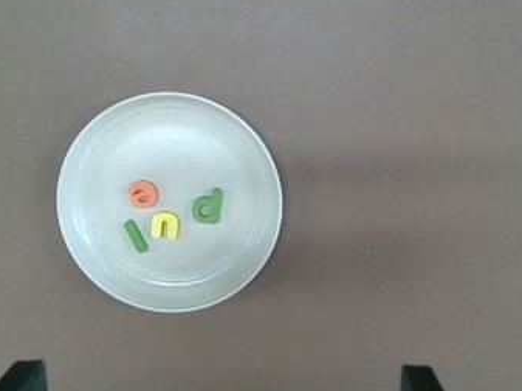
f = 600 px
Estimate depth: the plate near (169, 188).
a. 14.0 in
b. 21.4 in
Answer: b. 21.4 in
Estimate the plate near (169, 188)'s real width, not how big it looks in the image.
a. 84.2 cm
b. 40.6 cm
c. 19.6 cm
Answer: c. 19.6 cm
